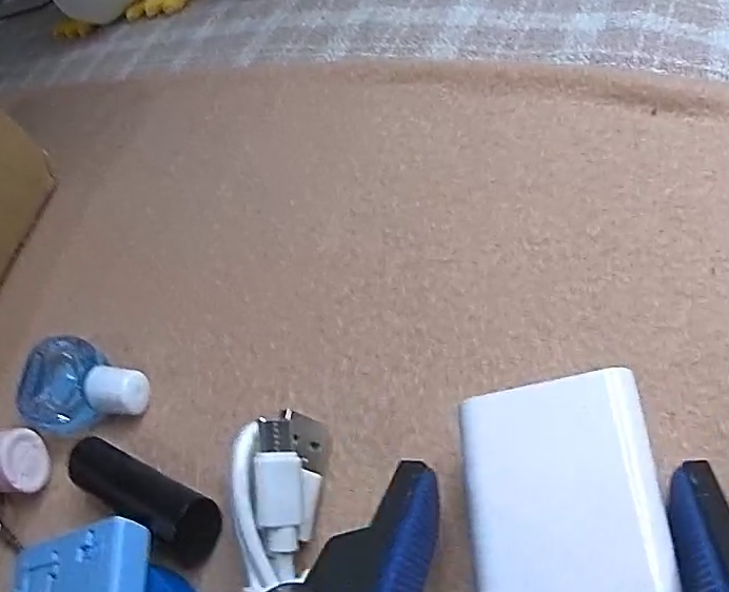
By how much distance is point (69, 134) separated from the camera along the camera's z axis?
0.310 metres

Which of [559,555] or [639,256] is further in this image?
[639,256]

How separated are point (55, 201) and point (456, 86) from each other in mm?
194

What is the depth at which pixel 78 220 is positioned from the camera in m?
0.260

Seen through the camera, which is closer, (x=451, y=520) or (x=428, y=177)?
(x=451, y=520)

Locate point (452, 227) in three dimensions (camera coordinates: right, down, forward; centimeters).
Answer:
(2.3, -1.8, 17.1)

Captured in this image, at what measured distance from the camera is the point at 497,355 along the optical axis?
147 mm

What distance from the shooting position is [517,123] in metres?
0.180

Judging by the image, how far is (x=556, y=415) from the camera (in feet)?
0.362

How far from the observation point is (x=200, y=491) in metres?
0.166

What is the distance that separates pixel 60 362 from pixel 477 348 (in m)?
0.137

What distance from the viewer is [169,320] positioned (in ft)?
0.663

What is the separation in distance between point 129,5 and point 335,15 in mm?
176

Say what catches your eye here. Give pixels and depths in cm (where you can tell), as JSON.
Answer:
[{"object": "white plug charger", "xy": [565, 507], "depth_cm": 10.1}, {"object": "blue card", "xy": [74, 590], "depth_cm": 14.6}, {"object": "blue bottle", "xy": [69, 385], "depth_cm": 19.2}, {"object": "black cylinder", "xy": [142, 501], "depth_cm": 15.4}, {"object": "white USB cable", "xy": [274, 495]}]

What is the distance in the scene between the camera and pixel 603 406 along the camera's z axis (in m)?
0.107

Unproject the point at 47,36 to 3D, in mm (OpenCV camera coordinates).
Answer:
(-260, -195, 439)

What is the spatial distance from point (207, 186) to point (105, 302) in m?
0.055

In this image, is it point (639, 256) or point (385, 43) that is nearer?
point (639, 256)
